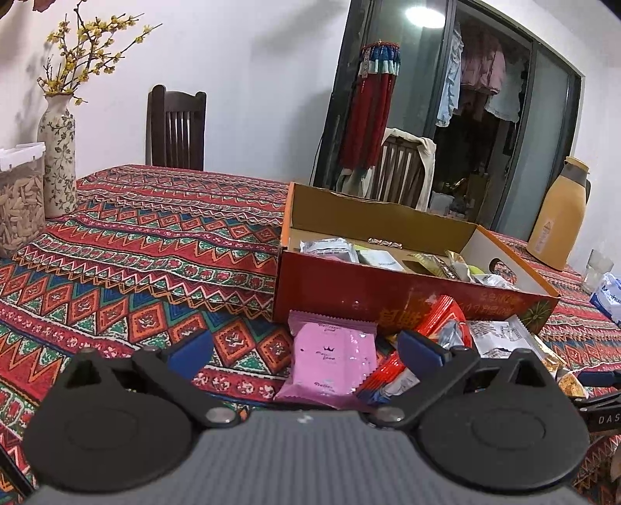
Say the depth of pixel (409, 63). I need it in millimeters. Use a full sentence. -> Along the camera's viewing axis, pixel (409, 63) is 1663 mm out.
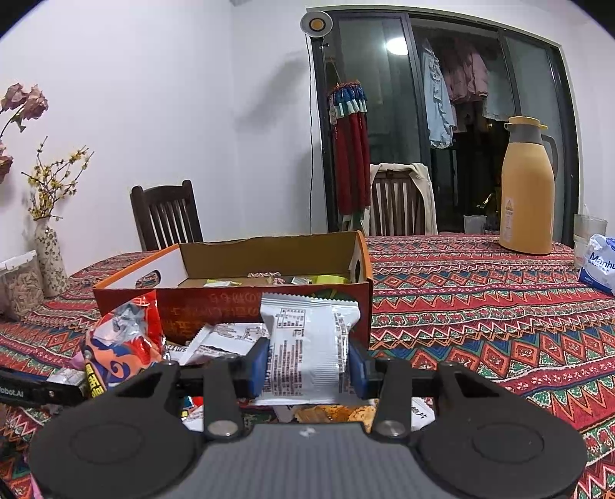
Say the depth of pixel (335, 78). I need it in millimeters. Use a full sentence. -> Along the camera's viewing axis, pixel (335, 78) is 1694 mm out.
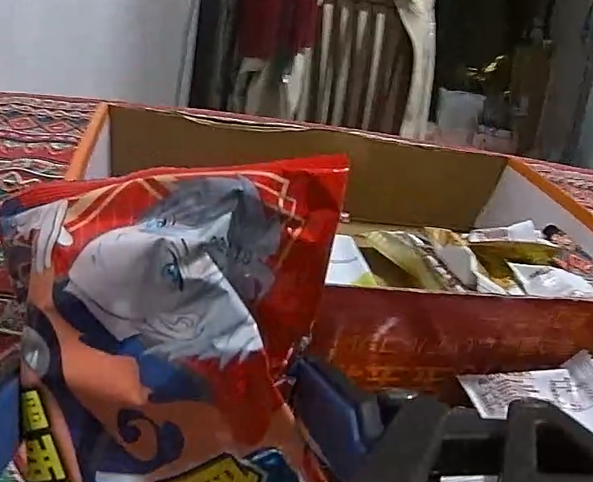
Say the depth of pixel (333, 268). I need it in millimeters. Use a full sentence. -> Along the camera's viewing axis, pixel (333, 268) is 336 mm out.
